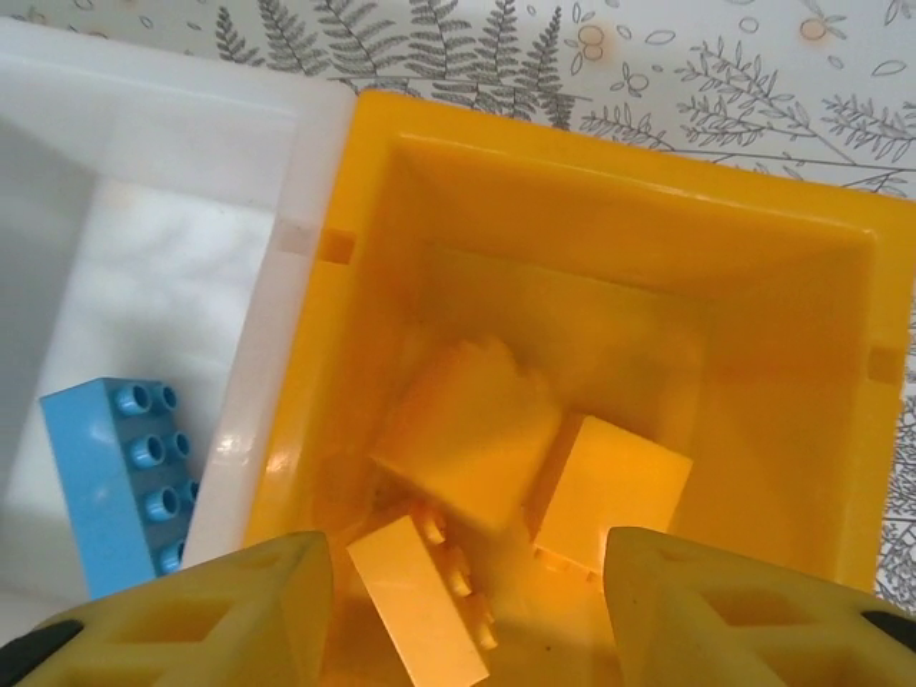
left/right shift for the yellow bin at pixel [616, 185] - Right 3 cm.
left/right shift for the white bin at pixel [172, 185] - Left 10 cm.
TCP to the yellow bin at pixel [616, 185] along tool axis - 5 cm.
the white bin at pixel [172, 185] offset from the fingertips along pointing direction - 13 cm.
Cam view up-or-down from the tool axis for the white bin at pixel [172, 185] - Up.
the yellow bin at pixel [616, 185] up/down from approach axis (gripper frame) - Up 5 cm.
